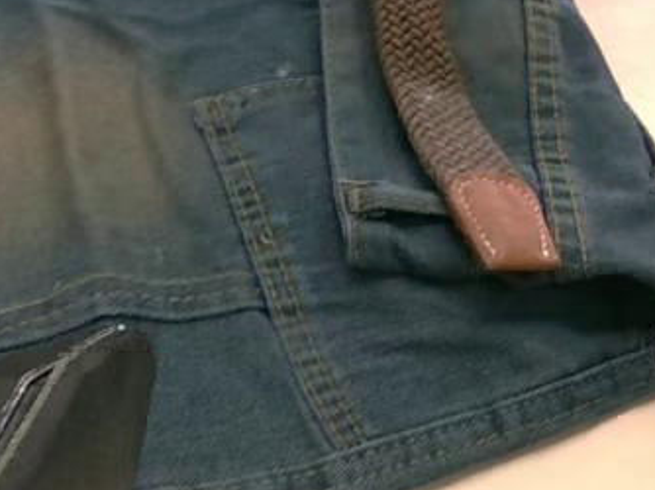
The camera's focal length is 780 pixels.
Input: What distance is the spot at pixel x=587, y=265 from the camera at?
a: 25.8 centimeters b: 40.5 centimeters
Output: a
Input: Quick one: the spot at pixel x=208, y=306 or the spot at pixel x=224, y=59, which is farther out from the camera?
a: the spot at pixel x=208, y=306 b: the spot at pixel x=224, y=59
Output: b
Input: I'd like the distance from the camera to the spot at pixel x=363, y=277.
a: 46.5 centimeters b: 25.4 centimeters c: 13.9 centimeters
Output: b
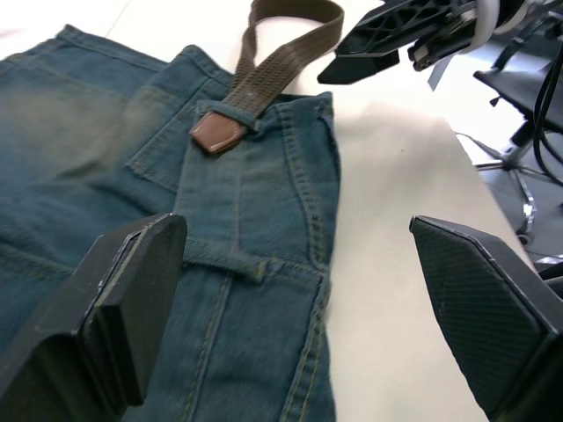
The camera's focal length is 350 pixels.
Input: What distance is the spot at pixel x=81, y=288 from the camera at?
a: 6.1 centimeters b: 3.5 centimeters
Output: a
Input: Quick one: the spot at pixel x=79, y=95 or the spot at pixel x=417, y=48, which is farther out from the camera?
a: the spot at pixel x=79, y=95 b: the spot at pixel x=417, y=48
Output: a
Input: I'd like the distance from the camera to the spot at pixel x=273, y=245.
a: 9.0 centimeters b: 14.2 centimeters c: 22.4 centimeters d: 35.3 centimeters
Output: c
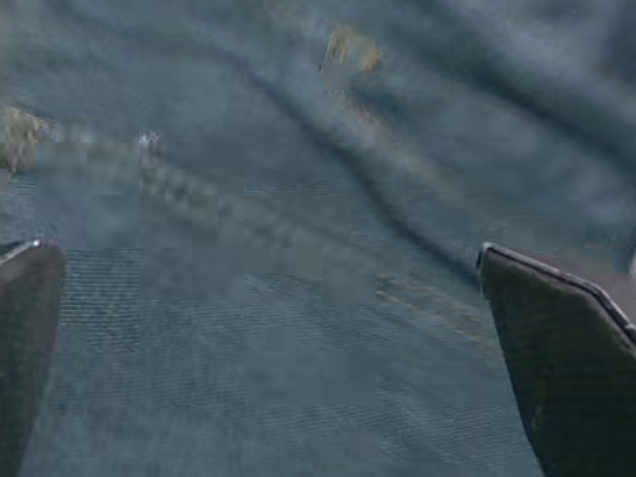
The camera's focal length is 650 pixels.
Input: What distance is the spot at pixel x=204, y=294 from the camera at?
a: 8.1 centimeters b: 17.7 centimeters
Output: b
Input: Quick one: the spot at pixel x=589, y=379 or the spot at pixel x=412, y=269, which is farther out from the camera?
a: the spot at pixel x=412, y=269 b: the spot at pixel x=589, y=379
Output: a
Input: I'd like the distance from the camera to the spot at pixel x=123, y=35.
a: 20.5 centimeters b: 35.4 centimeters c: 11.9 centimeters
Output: a
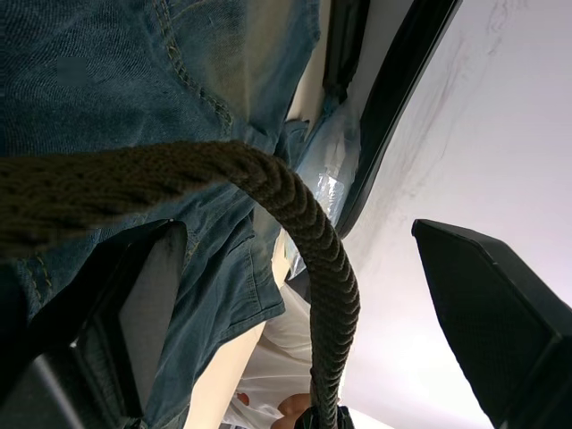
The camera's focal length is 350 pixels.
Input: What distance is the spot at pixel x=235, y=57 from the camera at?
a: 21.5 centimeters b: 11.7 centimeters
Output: a
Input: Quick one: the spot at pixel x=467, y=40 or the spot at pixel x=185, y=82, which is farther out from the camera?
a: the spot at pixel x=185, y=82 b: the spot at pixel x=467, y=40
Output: b
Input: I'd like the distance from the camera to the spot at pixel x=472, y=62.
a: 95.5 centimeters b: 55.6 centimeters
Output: b
